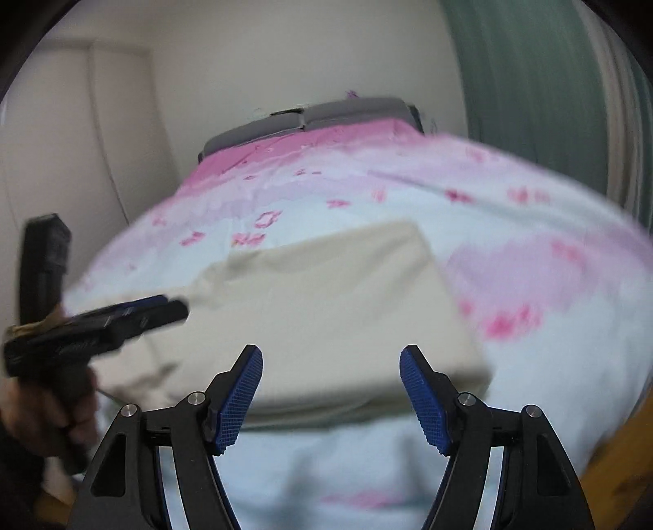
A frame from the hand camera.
Relative to the camera, the pants @ (x=327, y=302) sits at a depth of 27.4 cm.
Of pixel (x=304, y=346) and pixel (x=169, y=420), the one in front from the camera's view is pixel (x=169, y=420).
In terms of distance to the camera, between pixel (x=276, y=440) and pixel (x=398, y=200) the larger belongs to pixel (x=398, y=200).
